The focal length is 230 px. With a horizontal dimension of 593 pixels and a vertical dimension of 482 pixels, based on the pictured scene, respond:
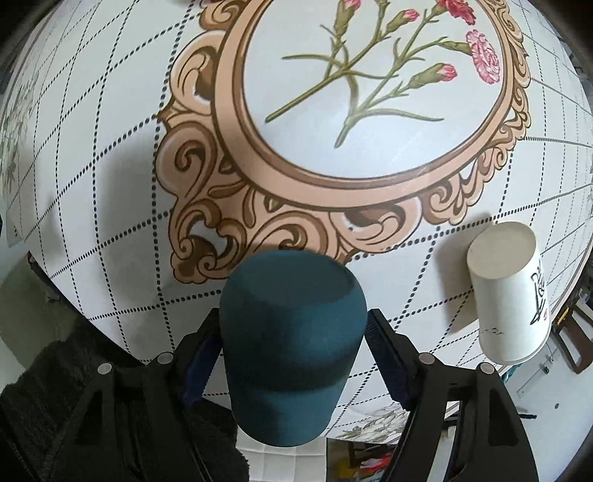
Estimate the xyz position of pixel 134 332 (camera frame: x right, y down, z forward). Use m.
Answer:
(-0.128, 0.065, 0.142)

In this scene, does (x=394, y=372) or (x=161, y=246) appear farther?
(x=161, y=246)

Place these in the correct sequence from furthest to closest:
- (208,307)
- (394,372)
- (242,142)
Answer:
(208,307) → (242,142) → (394,372)

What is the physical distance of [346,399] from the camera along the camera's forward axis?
0.167m

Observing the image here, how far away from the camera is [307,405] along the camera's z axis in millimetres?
88

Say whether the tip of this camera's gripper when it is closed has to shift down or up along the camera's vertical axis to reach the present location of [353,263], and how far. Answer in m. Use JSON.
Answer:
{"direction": "up", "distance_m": 0.030}

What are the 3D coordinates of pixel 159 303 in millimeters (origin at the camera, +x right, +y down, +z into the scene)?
(-89, 34, 130)

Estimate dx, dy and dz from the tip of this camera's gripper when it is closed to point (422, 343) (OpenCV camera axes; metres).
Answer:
(0.095, 0.032, 0.012)

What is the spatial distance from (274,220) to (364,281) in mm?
59

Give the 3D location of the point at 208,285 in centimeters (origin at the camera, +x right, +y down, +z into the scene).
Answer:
(-4.9, 1.9, 12.4)

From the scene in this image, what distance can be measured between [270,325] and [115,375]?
7.0 centimetres

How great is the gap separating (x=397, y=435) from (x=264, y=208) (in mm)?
340

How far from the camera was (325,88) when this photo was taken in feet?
0.278

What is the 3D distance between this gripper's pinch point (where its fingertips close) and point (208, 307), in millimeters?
53

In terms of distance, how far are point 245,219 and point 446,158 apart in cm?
11.1

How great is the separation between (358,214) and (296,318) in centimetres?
6.0

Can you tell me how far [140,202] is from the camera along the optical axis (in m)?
0.105

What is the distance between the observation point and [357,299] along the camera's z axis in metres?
0.088

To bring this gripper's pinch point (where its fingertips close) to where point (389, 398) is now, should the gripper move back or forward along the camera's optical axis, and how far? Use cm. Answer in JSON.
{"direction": "forward", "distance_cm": 4.1}

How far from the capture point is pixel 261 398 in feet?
0.284

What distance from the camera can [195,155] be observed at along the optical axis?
0.097m

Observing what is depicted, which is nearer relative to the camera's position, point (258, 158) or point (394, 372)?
point (394, 372)

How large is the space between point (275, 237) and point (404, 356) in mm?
80

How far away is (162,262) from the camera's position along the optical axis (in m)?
0.119

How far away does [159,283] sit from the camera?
0.125 metres

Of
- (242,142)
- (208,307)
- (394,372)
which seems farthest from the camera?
(208,307)

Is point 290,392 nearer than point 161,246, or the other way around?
point 290,392
